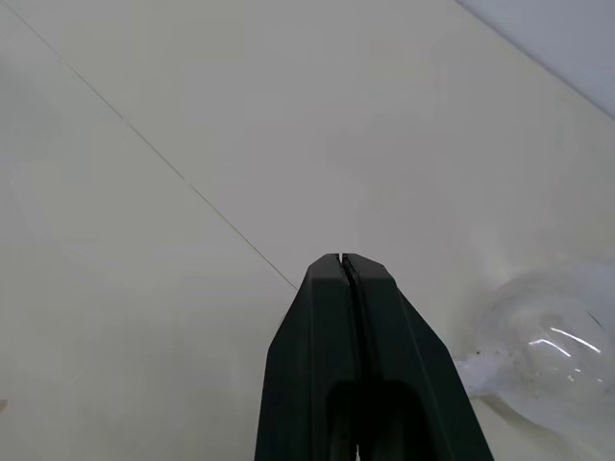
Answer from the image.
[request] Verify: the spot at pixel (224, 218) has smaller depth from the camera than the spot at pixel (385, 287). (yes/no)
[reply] no
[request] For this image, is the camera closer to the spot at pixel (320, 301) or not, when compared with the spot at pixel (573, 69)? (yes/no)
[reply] yes
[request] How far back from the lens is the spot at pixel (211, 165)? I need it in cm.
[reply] 20.3 centimetres
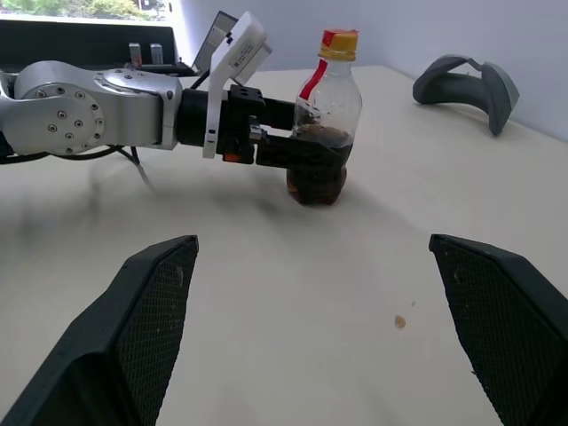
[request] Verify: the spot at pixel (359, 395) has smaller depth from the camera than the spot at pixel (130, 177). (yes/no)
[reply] yes
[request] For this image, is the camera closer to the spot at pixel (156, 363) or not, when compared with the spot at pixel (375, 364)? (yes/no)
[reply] yes
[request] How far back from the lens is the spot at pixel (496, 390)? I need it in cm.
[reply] 7.3 centimetres
